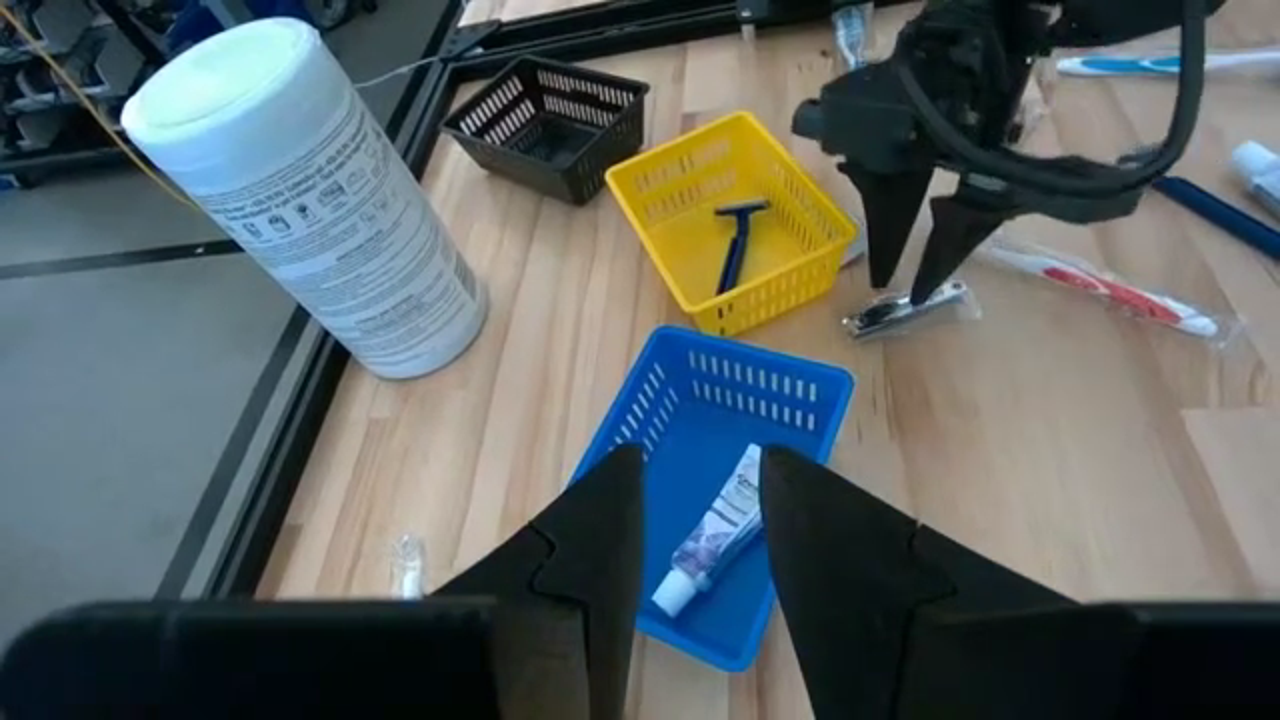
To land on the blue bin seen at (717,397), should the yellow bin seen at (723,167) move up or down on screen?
down
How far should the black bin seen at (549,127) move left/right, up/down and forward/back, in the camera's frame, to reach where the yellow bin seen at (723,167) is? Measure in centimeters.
14.7 right, 7.7 down, 12.9 back
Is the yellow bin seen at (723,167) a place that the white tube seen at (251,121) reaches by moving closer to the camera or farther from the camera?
farther
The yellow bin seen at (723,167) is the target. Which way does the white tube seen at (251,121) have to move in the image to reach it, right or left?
right
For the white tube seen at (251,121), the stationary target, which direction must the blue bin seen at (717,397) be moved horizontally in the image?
left
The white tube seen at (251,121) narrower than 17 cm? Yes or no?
yes
